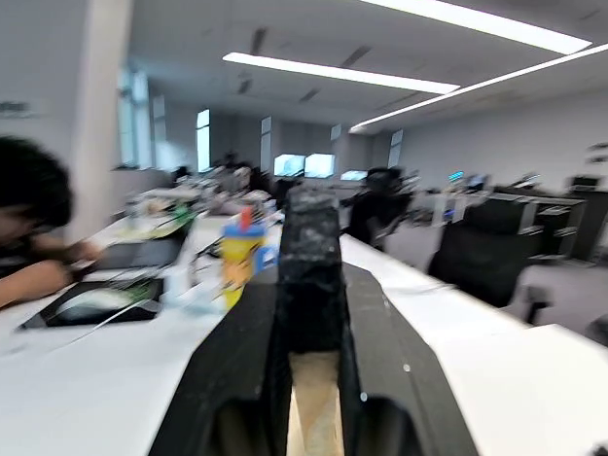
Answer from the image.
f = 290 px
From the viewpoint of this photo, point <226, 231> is 51.4 cm away.
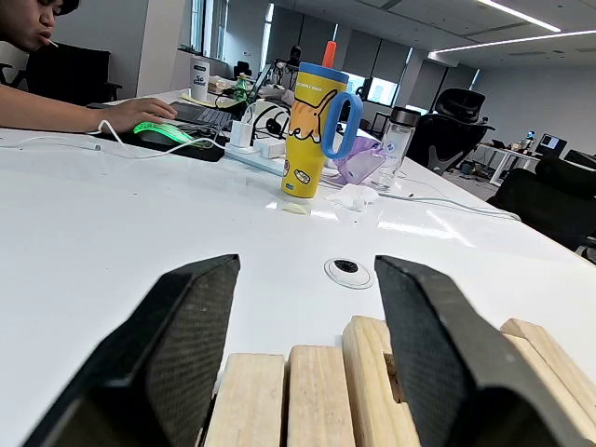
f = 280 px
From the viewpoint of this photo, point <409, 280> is 7.3 cm away.
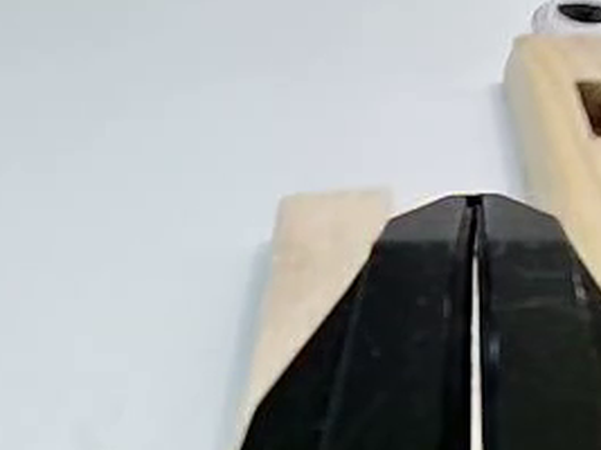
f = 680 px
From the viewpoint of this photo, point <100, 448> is 19.4 cm away.
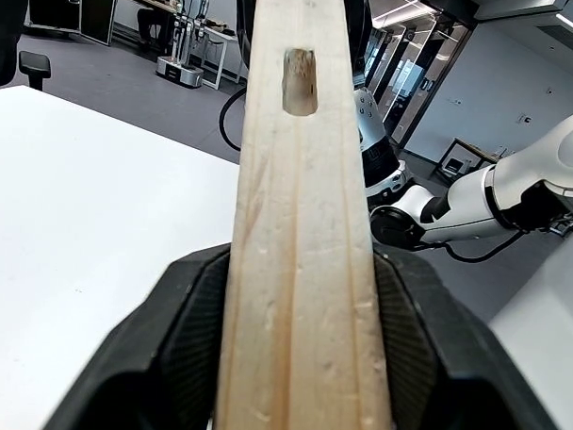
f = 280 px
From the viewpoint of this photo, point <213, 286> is 6.8 cm away.
